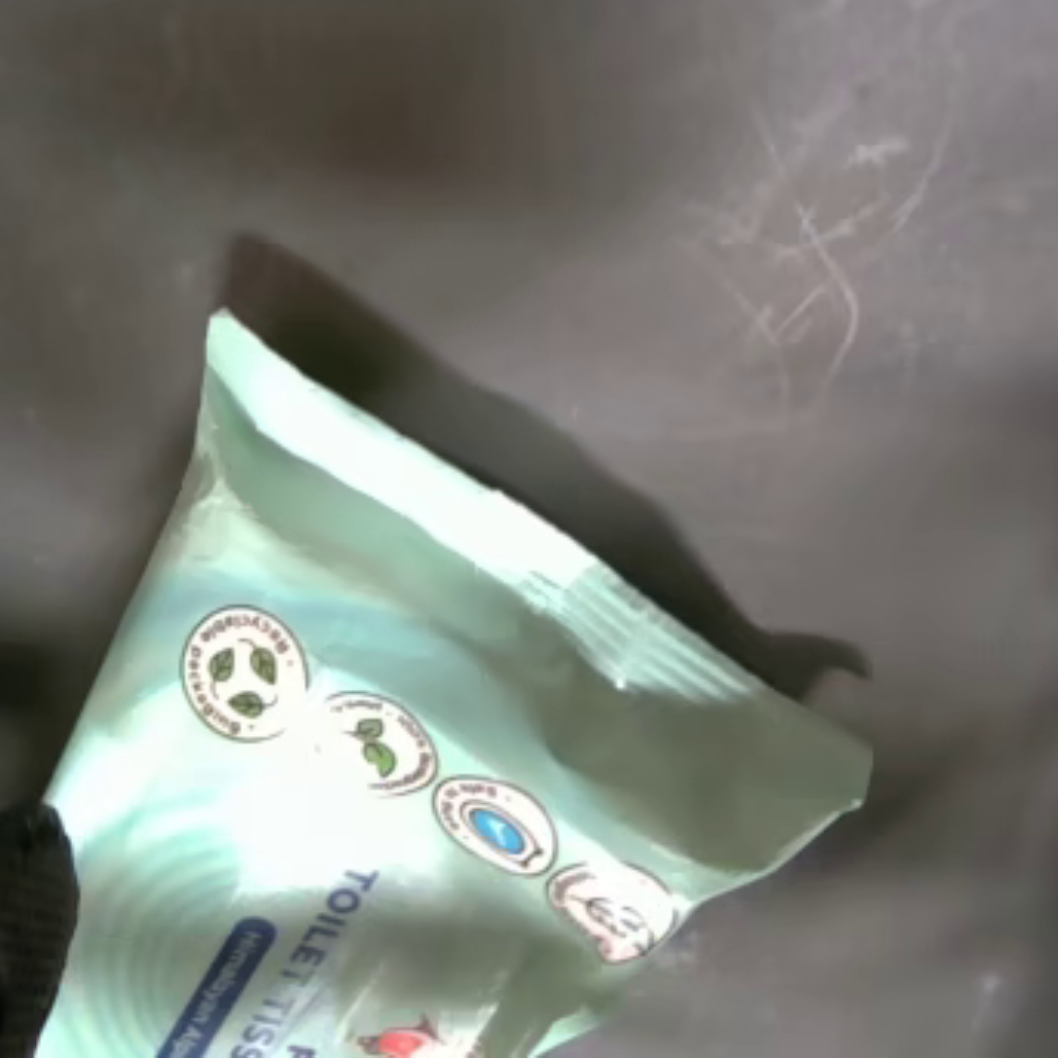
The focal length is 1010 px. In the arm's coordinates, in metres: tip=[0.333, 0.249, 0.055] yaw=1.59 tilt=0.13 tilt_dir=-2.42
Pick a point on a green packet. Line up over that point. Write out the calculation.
Green packet: pixel (430, 775)
Spot straight below the gripper: (583, 777)
Error right in the image ≈ -0.016 m
Error up in the image ≈ 0.000 m
Image right, in the arm's axes = (cos(yaw), sin(yaw)) = (cos(1.59), sin(1.59)) = (-0.019, 1.000)
Image up, in the arm's axes = (-sin(yaw), cos(yaw)) = (-1.000, -0.019)
Move = error right * image right + error up * image up = -0.016 * (-0.019, 1.000) + 0.000 * (-1.000, -0.019) = (0.000, -0.016) m
Goal = tip + move = (0.333, 0.249) + (0.000, -0.016) = (0.333, 0.233) m
Length of the move = sqrt(0.000^2 + (-0.016)^2) = 0.016 m
Lined up to begin with (within 0.02 m)? 0.016 < 0.02, so yes
